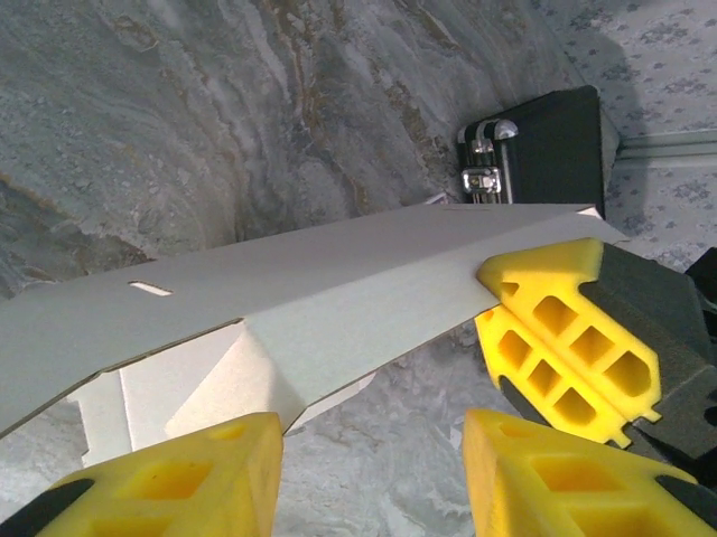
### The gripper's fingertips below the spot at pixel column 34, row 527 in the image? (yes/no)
No.

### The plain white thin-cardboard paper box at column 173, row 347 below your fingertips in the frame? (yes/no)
No.

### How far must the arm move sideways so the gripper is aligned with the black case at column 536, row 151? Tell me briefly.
From here, 0.164 m to the right.

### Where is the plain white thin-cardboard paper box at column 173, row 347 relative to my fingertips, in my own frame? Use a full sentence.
Move the gripper 0.052 m to the left, 0.004 m up and 0.025 m forward.

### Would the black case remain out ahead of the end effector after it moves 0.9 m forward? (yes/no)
No

